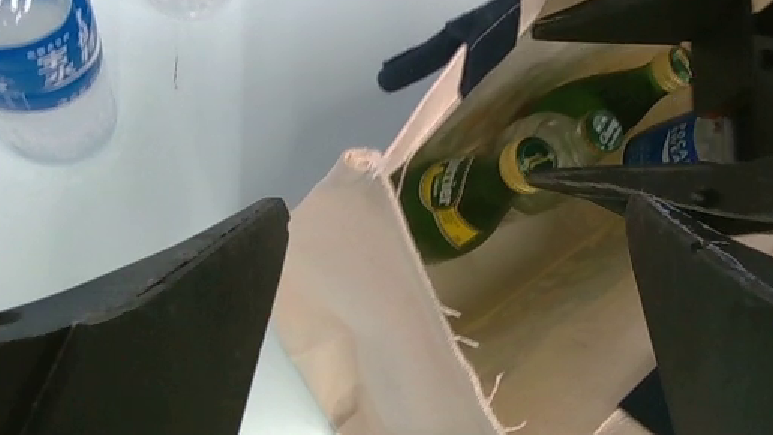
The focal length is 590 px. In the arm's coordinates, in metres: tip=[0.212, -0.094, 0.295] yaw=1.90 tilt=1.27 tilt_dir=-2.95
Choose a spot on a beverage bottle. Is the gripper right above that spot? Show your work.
Beverage bottle: at (454, 200)
Going straight down, the gripper lands at: (400, 238)
Offset right in the image ≈ 0.072 m
Offset up in the image ≈ 0.049 m
Image right, in the arm's axes = (cos(yaw), sin(yaw)) = (cos(1.90), sin(1.90)) = (-0.323, 0.946)
Image up, in the arm's axes = (-sin(yaw), cos(yaw)) = (-0.946, -0.323)
Move = offset right × image right + offset up × image up = 0.072 × (-0.323, 0.946) + 0.049 × (-0.946, -0.323) = (-0.070, 0.052) m
Goal = tip + move = (0.212, -0.094) + (-0.070, 0.052) = (0.142, -0.042) m
Length of the move = √((-0.070)² + 0.052²) = 0.087 m
Lined up (within 0.02 m)? 0.087 ≥ 0.02, so no
